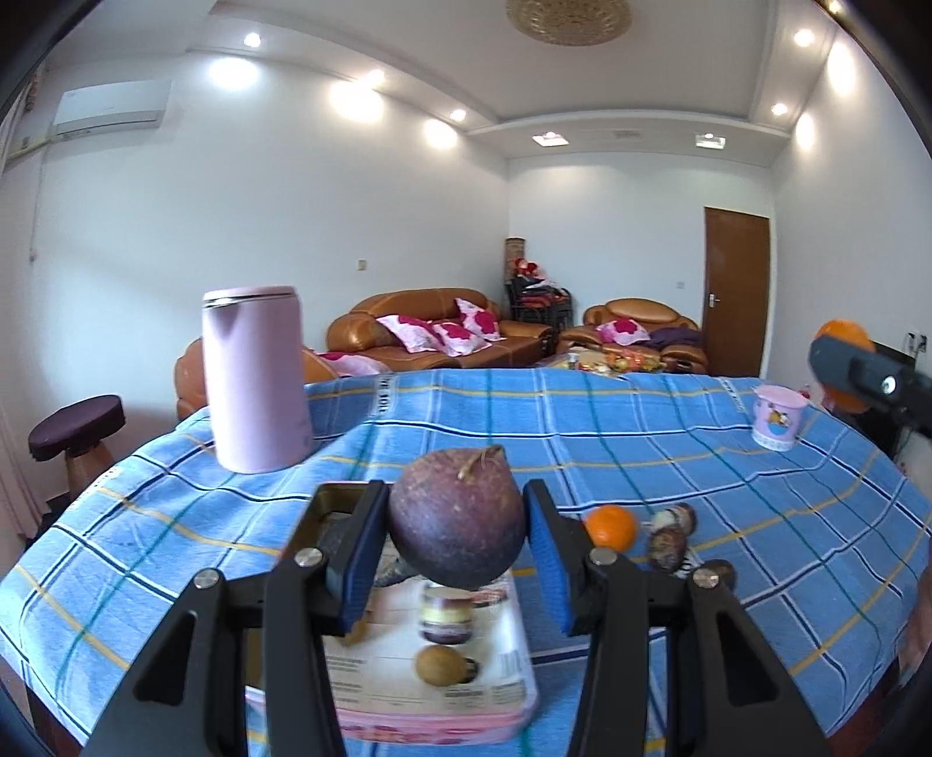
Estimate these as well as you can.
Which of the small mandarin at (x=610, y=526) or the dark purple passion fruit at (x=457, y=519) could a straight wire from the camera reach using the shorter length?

the dark purple passion fruit

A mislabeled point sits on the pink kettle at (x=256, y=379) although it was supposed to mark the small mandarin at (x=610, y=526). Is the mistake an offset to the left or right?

left

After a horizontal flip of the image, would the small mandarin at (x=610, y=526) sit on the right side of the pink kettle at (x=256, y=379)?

no

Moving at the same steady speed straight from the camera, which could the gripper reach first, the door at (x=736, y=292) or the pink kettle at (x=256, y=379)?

the pink kettle

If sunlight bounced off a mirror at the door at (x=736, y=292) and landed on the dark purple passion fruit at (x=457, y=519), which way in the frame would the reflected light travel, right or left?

left

